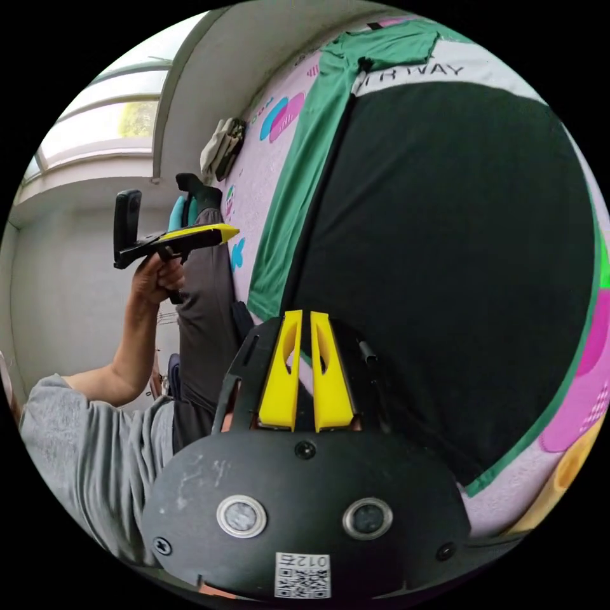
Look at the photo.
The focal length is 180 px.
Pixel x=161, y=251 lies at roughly 18.9 cm from the camera.
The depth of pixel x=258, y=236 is 30.7 cm.
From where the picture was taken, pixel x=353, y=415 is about 6.0 cm away.
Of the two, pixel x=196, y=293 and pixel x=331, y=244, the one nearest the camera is pixel x=331, y=244.
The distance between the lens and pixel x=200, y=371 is 28.1 cm.
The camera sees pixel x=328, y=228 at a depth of 17.4 cm.
